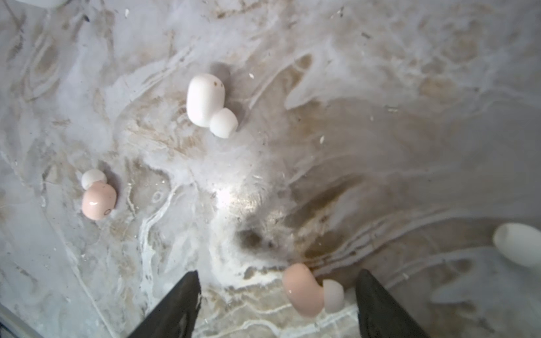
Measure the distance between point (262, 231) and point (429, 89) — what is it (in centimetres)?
8.9

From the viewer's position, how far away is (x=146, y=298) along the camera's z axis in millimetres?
153

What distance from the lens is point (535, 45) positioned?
0.203ft

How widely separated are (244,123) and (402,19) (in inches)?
2.79

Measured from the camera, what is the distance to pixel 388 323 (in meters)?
0.068

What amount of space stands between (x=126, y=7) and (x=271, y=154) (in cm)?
10.3

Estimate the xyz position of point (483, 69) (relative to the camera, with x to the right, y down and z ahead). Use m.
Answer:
(0.069, -0.030, 0.067)

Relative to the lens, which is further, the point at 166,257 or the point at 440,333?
the point at 166,257

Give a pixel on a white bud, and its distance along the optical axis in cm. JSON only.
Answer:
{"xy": [206, 104], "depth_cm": 9.2}

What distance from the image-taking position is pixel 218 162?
0.111 m

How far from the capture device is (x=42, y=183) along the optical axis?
0.169 m

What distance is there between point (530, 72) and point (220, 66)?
0.111 m

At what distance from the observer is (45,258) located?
189 millimetres

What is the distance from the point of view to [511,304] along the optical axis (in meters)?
0.079

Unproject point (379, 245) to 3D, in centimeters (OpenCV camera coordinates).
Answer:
(4.5, 2.9, 9.1)

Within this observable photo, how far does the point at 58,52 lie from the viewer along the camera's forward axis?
5.30 inches

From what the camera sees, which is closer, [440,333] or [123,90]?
[440,333]

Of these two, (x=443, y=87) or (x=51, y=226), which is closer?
(x=443, y=87)
